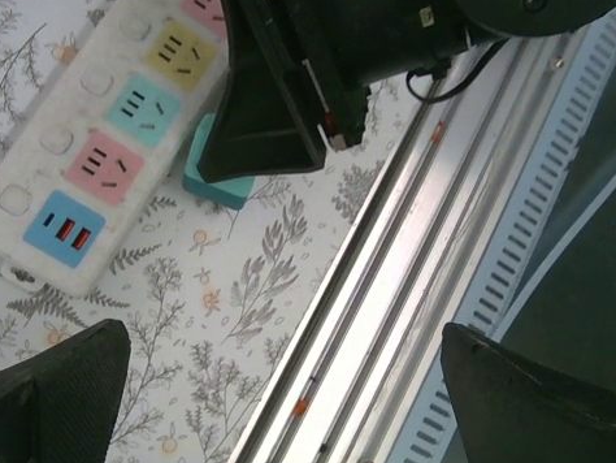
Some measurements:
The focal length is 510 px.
Compared with the jaws, the socket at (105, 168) is further to the left in the image.
For the power strip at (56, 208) to be centred across the width of the image, it must move to the right.
